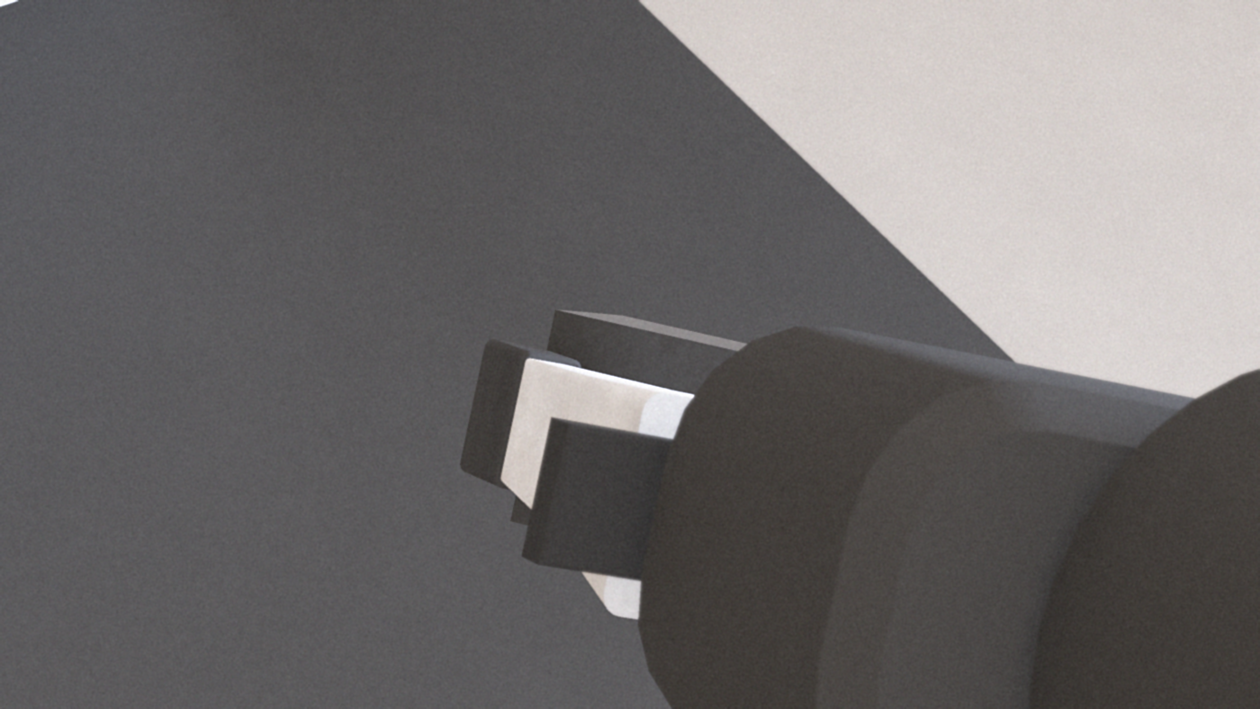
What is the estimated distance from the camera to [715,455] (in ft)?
1.33

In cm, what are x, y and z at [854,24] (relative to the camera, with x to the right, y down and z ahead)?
(14.5, -21.3, 244.3)

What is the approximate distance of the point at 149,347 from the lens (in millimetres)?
985

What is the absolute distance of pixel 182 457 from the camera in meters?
0.96

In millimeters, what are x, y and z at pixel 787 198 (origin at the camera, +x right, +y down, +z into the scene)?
(44, -44, 1058)

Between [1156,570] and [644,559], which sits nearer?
[1156,570]

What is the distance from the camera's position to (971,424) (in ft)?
1.23

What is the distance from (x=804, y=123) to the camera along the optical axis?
236.5 centimetres

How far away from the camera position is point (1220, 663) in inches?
13.71

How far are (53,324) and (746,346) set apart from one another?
59.3cm

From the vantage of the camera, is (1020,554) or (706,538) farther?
(706,538)

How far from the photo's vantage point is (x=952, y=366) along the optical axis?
39.0cm

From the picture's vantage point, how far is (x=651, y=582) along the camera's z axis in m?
0.41

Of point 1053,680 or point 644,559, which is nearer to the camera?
point 1053,680

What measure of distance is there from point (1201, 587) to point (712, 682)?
6.5 cm

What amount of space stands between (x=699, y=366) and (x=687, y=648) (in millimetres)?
121

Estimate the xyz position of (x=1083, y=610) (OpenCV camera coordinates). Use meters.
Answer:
(0.045, 0.025, 0.371)

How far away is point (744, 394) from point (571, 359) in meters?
0.11

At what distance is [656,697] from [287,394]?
0.440ft

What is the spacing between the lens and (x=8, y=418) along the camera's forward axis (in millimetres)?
961
